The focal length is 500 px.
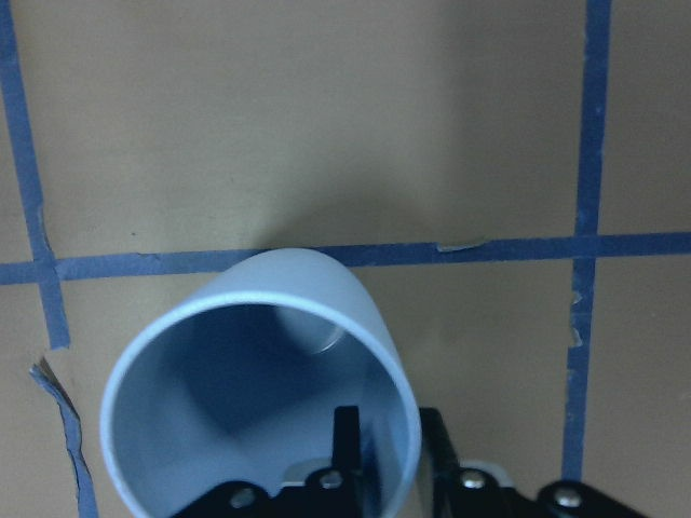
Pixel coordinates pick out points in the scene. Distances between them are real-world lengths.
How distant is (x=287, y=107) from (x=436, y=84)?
0.202 feet

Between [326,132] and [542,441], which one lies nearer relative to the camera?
[326,132]

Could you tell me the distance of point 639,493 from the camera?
24.2 cm

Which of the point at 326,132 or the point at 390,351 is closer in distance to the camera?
the point at 390,351

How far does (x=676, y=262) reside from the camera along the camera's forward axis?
217 millimetres

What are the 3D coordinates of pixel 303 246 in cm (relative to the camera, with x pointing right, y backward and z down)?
(-2.0, -21.9, -0.5)

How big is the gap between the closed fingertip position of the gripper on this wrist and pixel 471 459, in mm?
99

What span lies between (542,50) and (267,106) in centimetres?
11.3

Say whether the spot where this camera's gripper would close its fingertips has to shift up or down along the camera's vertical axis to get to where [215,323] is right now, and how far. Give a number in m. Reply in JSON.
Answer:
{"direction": "up", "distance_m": 0.033}

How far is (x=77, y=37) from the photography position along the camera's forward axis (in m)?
0.202

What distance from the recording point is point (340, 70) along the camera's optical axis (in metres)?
0.203

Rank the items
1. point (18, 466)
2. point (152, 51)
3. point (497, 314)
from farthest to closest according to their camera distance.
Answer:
1. point (18, 466)
2. point (497, 314)
3. point (152, 51)

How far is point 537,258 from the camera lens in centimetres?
21.8

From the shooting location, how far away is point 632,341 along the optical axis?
0.225 meters

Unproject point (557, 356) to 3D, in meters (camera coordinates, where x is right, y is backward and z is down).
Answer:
(0.095, -0.228, 0.045)

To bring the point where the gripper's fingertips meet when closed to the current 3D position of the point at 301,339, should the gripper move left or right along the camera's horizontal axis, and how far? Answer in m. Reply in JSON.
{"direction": "left", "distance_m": 0.034}

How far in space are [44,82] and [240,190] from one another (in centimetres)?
9.1

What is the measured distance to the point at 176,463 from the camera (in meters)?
0.148

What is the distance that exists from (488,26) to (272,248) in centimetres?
12.7

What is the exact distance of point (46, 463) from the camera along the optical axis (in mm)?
245

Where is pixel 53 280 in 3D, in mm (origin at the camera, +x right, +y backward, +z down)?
(-134, -224, 10)

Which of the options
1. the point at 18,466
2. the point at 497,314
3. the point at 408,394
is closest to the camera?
the point at 408,394

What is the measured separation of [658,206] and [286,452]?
0.595 feet

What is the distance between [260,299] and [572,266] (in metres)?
0.150

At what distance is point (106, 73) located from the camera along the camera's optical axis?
0.205m

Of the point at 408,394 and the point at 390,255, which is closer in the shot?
the point at 408,394

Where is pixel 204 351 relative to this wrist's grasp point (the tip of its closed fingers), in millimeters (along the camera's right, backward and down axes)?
(-66, -25, -24)
